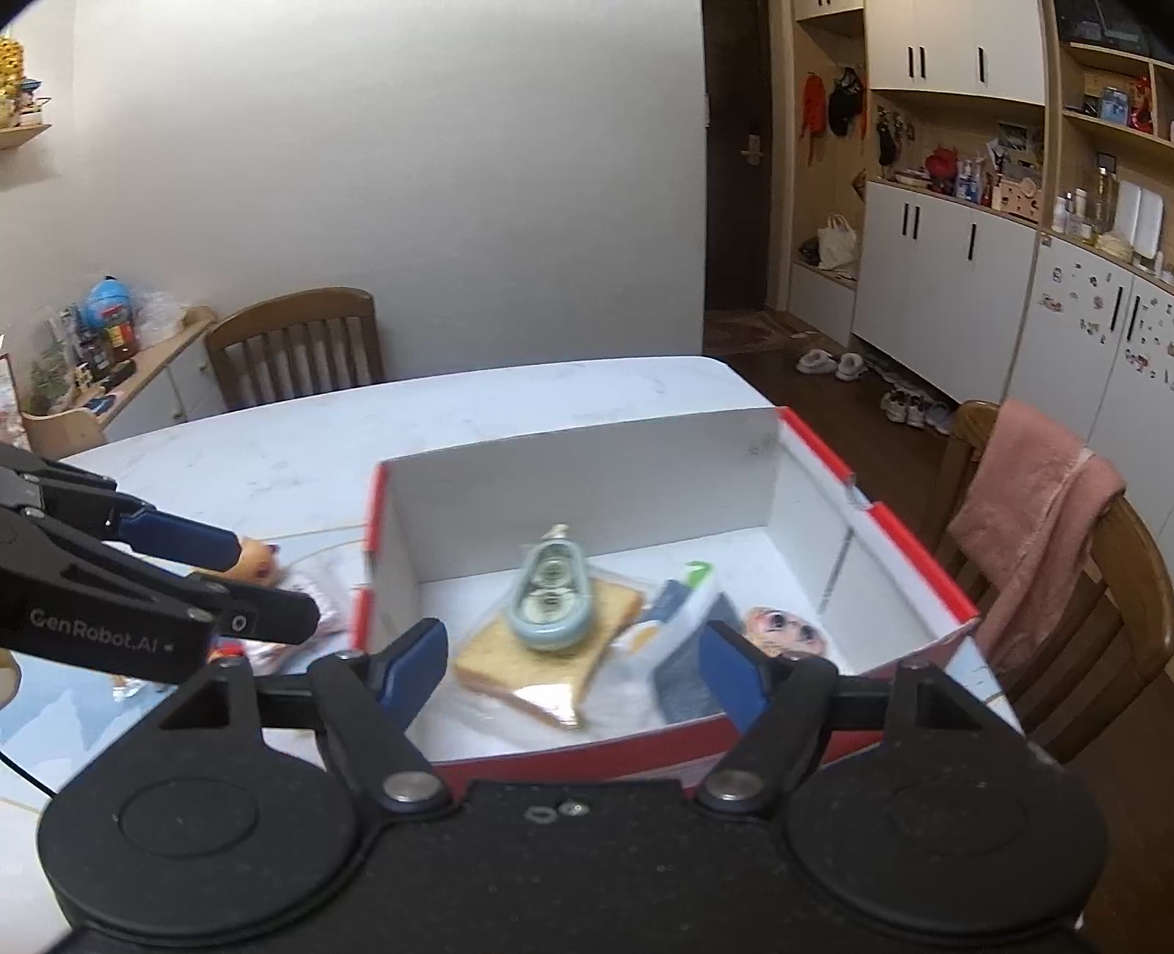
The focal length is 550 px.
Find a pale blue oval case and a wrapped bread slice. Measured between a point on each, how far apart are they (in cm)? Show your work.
Pale blue oval case: pixel (551, 602), depth ~ 31.0 cm
Wrapped bread slice: pixel (528, 668), depth ~ 29.6 cm
Gap in the image plane ~ 3.8 cm
Depth gap = 31.0 - 29.6 = 1.4 cm
Distance = sqrt(gap in the image plane**2 + depth gap**2) = sqrt(3.8**2 + 1.4**2) = 4.0 cm
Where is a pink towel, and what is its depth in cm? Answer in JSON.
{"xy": [1026, 506], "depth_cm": 48.4}
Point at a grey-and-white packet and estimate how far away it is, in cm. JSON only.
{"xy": [682, 646], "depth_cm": 26.2}
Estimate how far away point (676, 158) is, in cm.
114.6
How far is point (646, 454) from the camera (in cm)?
36.3
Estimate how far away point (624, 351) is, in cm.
142.8
